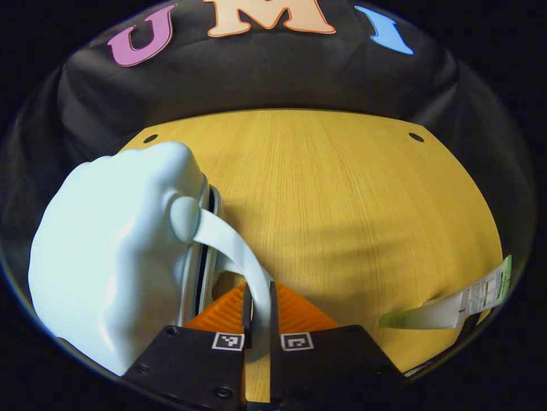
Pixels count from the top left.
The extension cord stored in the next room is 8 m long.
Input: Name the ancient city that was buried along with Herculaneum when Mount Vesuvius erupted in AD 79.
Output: Pompeii
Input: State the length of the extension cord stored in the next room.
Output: The extension cord is 8 m long.
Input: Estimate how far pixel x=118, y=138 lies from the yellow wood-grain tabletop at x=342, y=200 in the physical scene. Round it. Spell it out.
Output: Eighty-seven centimetres
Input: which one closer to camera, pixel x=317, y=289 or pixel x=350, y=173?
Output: Pixel x=317, y=289
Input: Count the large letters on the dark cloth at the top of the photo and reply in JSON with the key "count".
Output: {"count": 3}
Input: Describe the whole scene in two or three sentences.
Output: A gripper with black and orange fingers is at the handle of a pale blue, case-like object on a yellow wood-grain tabletop. A green-and-white packet or wrapper lies at the right edge of the table. Behind the table, dark cloth carries colorful letters reading "UMI".
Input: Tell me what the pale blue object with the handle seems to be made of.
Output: It seems to be made of smooth, hard plastic.
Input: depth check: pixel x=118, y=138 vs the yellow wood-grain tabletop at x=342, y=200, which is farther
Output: Pixel x=118, y=138
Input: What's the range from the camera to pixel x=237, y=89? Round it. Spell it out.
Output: Forty-two centimetres
